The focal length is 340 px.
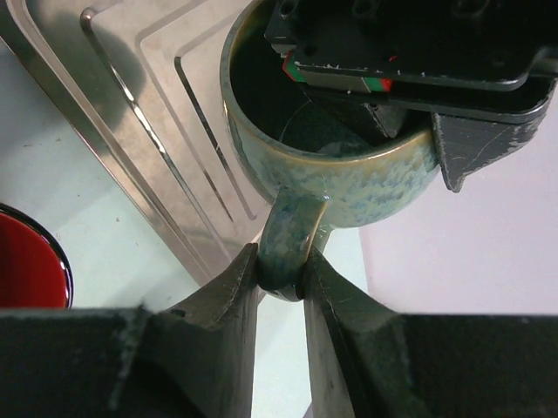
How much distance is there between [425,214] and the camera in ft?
1.659

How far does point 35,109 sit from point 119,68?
0.180 feet

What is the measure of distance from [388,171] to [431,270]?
530mm

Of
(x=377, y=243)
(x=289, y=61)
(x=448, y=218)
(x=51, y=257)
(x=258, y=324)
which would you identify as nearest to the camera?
(x=289, y=61)

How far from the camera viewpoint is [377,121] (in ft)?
0.336

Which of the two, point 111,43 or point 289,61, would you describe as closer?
point 289,61

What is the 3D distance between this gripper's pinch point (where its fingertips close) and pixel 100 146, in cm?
13.5

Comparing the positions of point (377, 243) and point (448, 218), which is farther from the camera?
point (377, 243)

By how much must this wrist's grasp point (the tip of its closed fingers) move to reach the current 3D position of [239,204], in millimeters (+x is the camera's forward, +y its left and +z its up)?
(184, 39, 19)

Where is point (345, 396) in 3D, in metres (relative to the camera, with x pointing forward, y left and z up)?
(0.063, -0.012, -0.035)

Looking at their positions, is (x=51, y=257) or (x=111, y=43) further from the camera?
(x=111, y=43)

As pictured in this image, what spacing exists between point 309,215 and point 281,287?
2.9cm

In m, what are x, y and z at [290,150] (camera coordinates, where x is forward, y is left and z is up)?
(0.120, -0.004, 0.020)

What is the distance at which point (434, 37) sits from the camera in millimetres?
69

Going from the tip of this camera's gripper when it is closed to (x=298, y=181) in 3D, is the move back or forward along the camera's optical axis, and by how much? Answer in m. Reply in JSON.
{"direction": "back", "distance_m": 0.021}

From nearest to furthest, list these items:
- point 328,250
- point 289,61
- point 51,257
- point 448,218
1. point 289,61
2. point 51,257
3. point 448,218
4. point 328,250

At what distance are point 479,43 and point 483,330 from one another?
5.6 centimetres

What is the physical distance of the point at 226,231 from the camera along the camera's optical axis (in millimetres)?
328

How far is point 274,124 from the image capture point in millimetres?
178

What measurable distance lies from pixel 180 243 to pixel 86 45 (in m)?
0.153

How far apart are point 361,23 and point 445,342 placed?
0.223ft

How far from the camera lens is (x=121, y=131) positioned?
22.3cm

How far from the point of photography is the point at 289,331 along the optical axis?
0.489 m

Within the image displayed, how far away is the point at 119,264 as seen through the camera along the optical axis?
0.813ft

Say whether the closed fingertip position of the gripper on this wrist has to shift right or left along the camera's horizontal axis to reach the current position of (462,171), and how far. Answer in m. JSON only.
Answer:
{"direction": "right", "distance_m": 0.065}

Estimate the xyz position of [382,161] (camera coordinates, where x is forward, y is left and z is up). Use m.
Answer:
(0.116, -0.035, 0.015)

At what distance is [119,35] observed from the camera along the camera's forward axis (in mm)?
208
